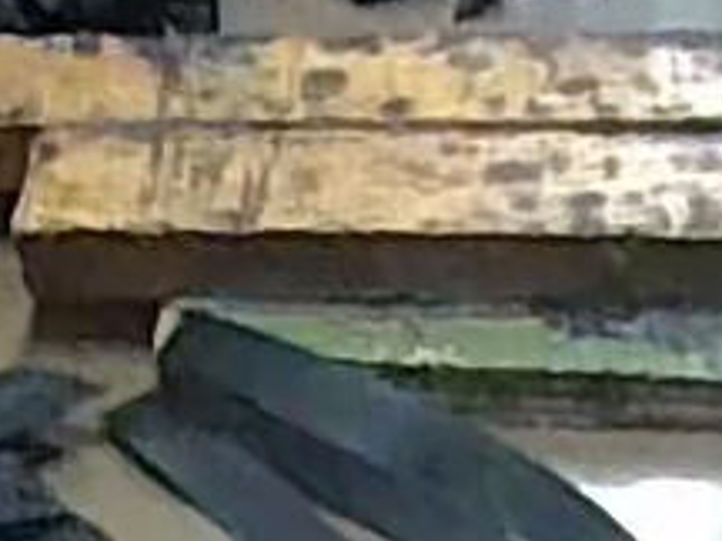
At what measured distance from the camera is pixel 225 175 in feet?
1.636

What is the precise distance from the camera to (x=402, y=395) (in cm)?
47.8

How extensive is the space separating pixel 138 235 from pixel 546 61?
11.0 cm

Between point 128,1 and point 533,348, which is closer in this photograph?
point 533,348

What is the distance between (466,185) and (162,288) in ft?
0.247

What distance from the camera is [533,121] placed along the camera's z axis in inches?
19.81

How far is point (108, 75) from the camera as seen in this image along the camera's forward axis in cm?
53.1

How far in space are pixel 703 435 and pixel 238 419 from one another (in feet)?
0.344

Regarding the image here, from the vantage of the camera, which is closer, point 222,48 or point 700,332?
point 700,332

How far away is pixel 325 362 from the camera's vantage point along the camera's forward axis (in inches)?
19.04

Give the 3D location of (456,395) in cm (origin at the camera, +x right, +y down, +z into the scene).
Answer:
(2.2, 2.8, 47.7)

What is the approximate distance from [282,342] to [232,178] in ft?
0.138

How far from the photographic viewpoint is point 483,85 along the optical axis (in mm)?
514

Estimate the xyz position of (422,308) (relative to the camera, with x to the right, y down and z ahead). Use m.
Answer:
(0.014, 0.009, 0.484)

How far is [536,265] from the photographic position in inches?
18.92

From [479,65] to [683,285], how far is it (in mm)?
82

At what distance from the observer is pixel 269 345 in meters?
0.487

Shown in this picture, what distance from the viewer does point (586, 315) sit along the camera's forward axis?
0.479 metres

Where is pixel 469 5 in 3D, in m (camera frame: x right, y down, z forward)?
(0.032, -0.079, 0.623)

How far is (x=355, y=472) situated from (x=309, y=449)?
0.041 ft

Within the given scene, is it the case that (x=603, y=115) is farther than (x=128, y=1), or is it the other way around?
(x=128, y=1)
